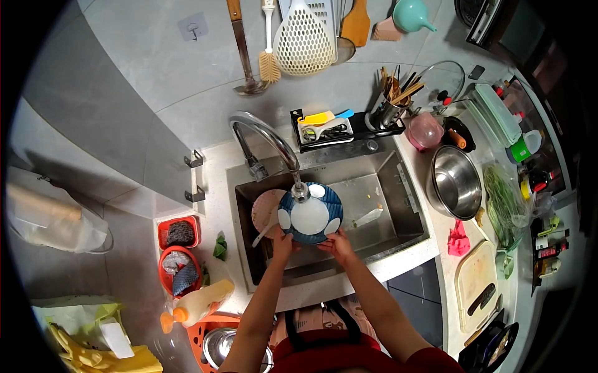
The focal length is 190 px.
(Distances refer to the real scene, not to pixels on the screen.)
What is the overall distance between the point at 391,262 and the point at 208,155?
2.618 ft

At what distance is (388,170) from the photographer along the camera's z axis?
0.786m

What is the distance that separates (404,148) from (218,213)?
0.766 meters

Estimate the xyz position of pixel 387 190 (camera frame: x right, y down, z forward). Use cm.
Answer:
(43.9, 1.0, 88.1)

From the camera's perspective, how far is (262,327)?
0.339 m

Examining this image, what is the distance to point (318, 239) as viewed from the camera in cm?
56.5

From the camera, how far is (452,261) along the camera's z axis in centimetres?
54.2

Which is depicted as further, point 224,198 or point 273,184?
point 273,184

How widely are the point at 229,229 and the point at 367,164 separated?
0.672 m

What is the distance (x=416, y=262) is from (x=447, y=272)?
181 millimetres

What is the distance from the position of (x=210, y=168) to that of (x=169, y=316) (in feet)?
1.812

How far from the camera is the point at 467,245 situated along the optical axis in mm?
521

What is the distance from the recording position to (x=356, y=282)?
441mm

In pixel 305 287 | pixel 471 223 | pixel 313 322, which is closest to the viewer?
pixel 313 322

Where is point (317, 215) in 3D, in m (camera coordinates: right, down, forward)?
(0.062, 0.092, 0.630)

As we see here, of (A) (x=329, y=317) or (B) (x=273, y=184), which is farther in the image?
(B) (x=273, y=184)

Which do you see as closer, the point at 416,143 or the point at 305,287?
the point at 305,287

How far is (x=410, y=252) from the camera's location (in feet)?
1.880

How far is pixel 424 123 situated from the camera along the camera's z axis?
647mm

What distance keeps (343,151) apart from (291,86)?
1.020ft

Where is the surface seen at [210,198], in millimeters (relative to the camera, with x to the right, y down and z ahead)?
(-319, 38, 644)

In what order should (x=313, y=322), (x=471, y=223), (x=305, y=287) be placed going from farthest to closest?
(x=471, y=223), (x=305, y=287), (x=313, y=322)

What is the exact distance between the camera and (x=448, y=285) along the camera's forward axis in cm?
51.3
